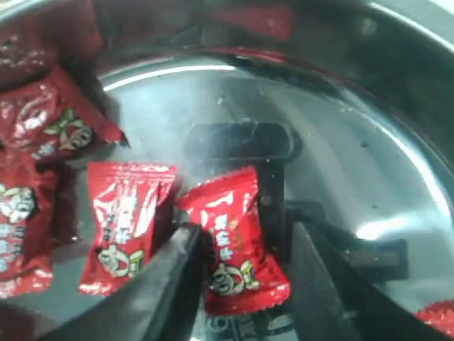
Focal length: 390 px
To reach the steel bowl at (394, 115), how far do I go left or right, up or down, forward or back?
Right by 4.7 cm; up by 3.7 cm; forward by 2.0 cm.

